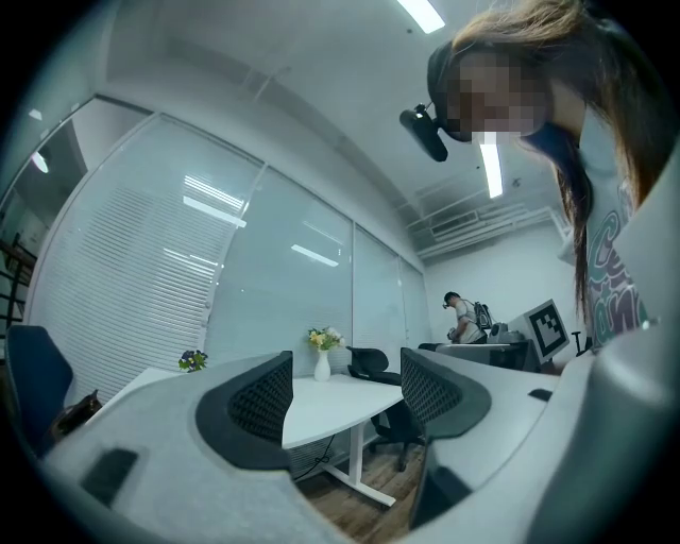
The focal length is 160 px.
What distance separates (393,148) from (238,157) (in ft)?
6.304

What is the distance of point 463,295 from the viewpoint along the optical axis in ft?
8.498

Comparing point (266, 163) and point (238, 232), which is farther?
point (266, 163)

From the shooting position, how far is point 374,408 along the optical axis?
49.9cm

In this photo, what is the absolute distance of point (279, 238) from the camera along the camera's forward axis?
1.104 meters

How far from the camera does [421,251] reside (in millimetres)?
3176

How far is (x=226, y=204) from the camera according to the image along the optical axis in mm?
866

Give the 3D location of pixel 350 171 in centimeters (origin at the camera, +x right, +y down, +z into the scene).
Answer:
(7.6, -149.2, 214.8)

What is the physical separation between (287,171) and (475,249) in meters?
3.474

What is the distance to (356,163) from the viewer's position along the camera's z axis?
2229mm

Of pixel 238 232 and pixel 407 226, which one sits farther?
pixel 407 226

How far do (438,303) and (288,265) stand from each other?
293.3 cm

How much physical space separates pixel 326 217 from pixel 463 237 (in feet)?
8.404

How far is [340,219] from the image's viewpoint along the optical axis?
167.6cm

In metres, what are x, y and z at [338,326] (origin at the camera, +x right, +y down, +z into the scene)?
(-0.053, 0.443, 1.265)

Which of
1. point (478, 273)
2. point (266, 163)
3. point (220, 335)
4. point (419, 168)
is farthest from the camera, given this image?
point (478, 273)

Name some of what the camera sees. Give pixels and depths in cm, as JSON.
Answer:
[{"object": "slim white vase", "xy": [322, 366], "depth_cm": 90.6}]

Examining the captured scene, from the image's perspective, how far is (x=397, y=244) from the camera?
2.585 metres
